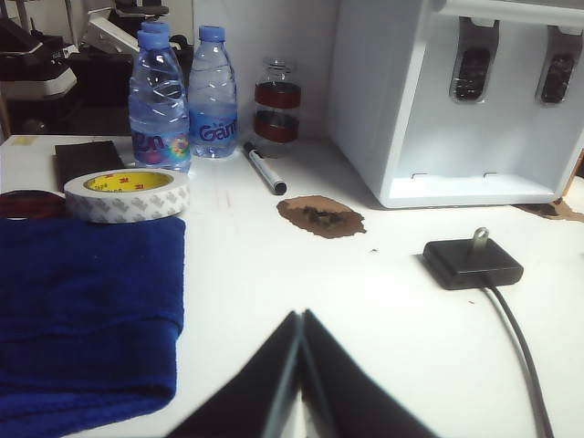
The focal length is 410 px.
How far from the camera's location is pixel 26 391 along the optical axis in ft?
0.815

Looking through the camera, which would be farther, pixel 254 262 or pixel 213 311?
pixel 254 262

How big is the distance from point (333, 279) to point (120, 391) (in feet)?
0.604

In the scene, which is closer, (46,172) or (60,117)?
(46,172)

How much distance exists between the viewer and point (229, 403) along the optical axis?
0.203 ft

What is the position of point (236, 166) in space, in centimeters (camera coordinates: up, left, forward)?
(7.1, 8.3, 54.2)

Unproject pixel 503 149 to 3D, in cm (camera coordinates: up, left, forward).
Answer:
(9.0, -25.6, 52.4)

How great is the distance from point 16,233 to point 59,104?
2531 millimetres

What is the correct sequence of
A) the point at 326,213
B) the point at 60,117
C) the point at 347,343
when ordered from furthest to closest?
the point at 60,117
the point at 326,213
the point at 347,343

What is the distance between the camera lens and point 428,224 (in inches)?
18.08

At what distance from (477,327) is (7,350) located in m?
0.333

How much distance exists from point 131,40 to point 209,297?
4.683 metres

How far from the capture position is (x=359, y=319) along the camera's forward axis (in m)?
0.325

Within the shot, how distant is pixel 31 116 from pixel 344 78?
2.473 metres

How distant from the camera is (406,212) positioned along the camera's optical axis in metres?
0.480

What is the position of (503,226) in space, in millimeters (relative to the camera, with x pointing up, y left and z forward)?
(-7, -231, 473)

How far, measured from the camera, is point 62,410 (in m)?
0.243

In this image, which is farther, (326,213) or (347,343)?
(326,213)

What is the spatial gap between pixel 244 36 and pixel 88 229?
1.150ft

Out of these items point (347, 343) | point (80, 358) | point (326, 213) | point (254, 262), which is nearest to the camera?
point (80, 358)

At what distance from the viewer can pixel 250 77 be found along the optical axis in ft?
1.969

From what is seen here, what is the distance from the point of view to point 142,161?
1.571 feet

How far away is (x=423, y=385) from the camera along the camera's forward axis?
11.07 inches
